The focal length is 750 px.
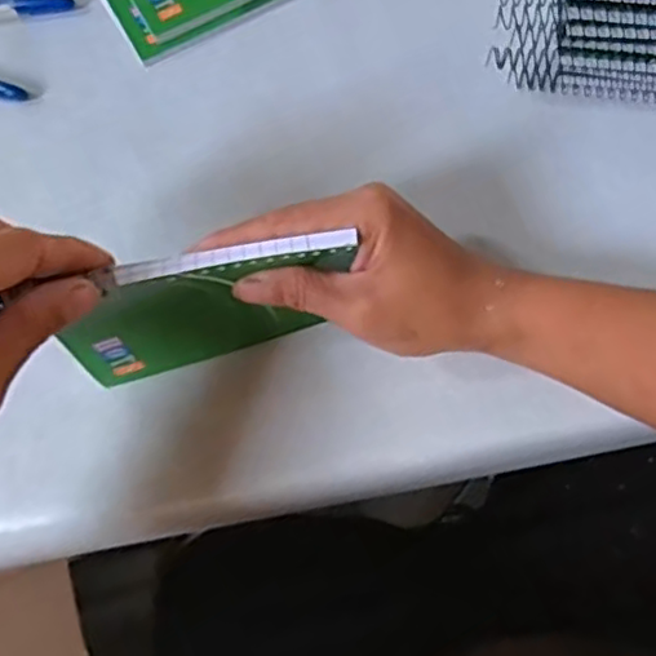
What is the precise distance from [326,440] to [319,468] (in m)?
0.012

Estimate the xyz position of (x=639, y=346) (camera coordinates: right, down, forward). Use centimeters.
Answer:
(12.9, 0.8, 30.2)

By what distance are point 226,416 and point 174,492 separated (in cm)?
3.8

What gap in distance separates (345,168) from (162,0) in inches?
5.88

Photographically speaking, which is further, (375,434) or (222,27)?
(222,27)

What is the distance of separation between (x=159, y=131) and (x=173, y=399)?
146 mm

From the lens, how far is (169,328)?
0.360 metres

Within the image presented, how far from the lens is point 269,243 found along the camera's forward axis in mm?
308

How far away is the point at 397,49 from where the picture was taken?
41.1cm

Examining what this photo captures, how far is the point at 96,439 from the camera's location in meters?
0.382

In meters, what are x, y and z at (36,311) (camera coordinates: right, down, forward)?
(-0.100, -0.008, 0.290)

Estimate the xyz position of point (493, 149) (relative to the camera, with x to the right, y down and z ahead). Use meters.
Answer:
(0.088, -0.095, 0.385)

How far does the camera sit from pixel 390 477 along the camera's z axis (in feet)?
1.199

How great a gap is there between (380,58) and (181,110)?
11.4cm

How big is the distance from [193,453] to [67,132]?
0.187m

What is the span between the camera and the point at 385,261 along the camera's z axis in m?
0.308

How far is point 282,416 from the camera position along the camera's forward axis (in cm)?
37.2

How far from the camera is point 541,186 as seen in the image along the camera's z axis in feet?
1.225

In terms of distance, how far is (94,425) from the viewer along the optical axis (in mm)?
383
